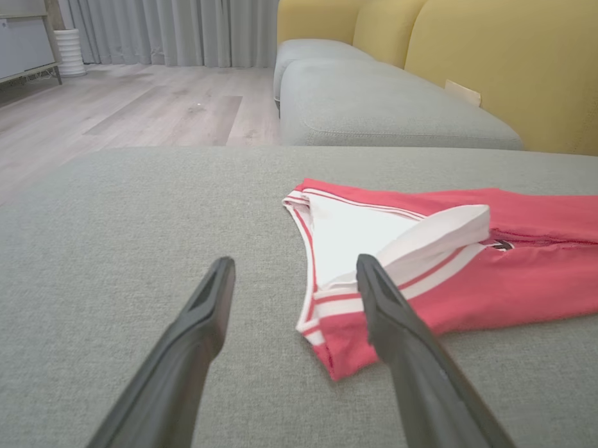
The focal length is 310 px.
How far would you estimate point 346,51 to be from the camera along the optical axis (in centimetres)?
191.7

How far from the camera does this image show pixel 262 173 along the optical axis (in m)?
0.384

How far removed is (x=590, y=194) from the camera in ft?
1.228

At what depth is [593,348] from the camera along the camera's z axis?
20.8cm

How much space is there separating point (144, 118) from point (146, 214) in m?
1.776

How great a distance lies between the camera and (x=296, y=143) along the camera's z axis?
752 mm

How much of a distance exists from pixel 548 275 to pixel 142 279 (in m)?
0.317

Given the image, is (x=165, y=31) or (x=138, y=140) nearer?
(x=138, y=140)

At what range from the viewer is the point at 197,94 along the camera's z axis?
2.347 metres

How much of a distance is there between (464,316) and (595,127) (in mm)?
733

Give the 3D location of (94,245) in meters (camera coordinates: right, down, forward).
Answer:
(-0.178, 0.018, 0.266)

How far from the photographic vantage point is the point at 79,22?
316.4 centimetres

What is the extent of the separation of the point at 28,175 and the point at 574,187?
1581 millimetres

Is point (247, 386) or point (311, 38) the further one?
point (311, 38)

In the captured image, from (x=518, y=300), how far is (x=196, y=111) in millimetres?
2068

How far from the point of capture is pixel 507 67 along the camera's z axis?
0.867 metres

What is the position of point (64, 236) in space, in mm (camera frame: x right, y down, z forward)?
(-213, 11, 276)

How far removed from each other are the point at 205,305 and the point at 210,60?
12.976 feet

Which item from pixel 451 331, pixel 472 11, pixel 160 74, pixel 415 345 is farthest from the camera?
pixel 160 74

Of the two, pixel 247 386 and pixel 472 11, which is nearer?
pixel 247 386

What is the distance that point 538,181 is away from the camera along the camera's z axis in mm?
397

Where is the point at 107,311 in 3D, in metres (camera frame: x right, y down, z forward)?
(-0.134, 0.061, 0.211)

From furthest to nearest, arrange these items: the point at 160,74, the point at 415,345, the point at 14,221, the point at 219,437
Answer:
the point at 160,74, the point at 14,221, the point at 219,437, the point at 415,345
